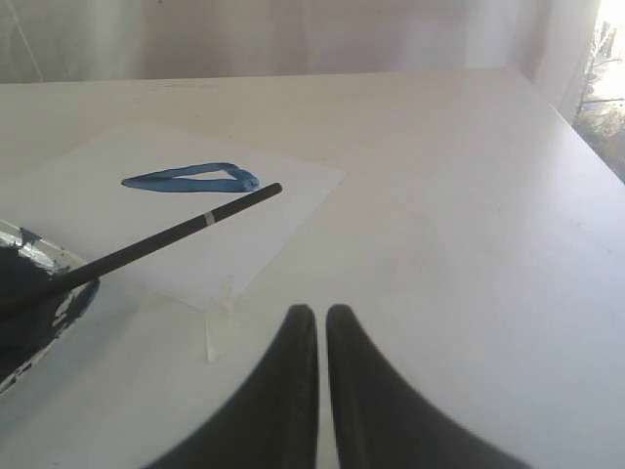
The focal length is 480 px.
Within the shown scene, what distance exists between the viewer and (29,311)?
33.0cm

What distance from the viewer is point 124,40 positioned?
78.7 centimetres

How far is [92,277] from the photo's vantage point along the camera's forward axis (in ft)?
1.04

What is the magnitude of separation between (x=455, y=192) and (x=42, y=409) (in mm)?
358

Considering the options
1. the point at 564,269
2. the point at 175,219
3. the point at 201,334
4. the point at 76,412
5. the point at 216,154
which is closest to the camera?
the point at 76,412

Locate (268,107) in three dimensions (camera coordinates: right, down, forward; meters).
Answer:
(-0.056, -0.137, 0.623)

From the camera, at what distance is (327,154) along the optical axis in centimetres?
51.5

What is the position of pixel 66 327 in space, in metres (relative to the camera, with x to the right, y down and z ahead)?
(-0.154, 0.072, 0.306)

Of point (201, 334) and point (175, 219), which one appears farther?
point (175, 219)

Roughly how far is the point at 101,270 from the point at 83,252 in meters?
0.09

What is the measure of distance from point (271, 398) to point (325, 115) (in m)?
0.54

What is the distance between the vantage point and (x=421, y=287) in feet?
1.14

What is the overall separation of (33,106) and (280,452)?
2.387ft

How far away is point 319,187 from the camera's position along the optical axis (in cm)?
46.4

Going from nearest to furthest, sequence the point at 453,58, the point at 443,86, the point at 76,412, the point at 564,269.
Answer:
the point at 76,412 → the point at 564,269 → the point at 443,86 → the point at 453,58

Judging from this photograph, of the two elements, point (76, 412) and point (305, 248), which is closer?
point (76, 412)

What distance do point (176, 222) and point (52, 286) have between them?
0.13 m

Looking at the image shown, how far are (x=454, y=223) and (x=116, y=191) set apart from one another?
320 mm

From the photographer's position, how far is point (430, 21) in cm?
73.8

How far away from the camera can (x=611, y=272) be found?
1.162ft

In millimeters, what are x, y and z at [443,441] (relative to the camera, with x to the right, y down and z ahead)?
(17, 30, 63)

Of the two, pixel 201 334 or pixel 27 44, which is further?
pixel 27 44

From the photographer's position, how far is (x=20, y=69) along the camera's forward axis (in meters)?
0.84
